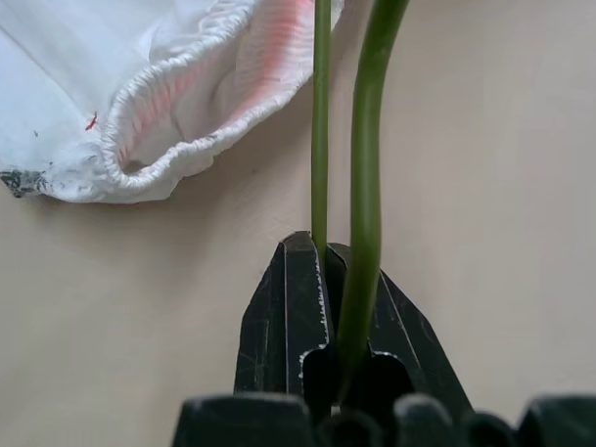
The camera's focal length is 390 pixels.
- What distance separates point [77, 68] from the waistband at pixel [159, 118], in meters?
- ~0.057m
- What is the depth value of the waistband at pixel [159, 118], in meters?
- ~0.108m
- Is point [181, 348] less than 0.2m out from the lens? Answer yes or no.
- yes
